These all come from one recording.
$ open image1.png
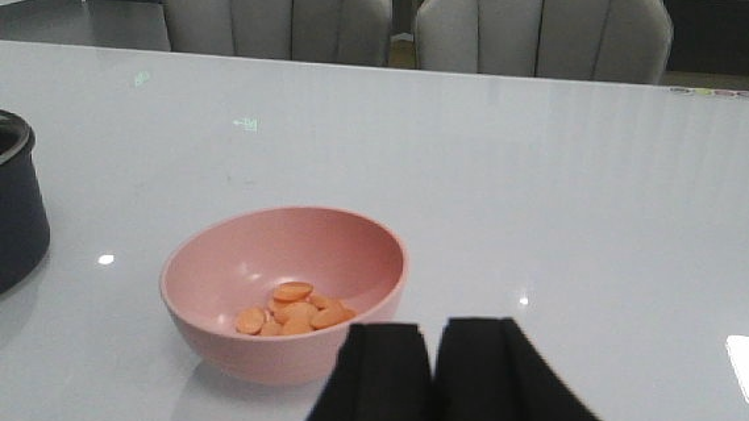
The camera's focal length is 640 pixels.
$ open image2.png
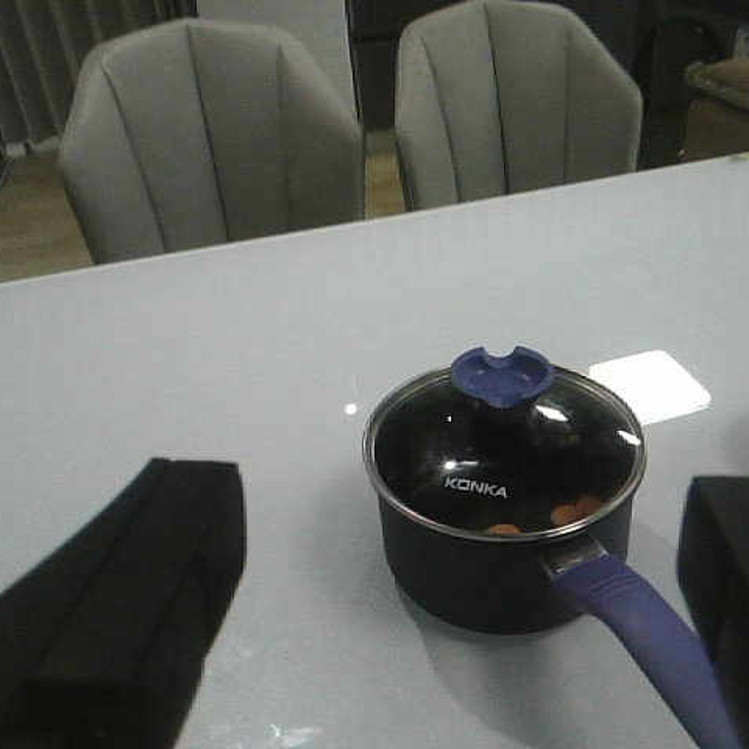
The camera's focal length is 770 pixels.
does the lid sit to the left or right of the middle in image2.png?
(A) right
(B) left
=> (A) right
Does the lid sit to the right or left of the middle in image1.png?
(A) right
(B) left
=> (B) left
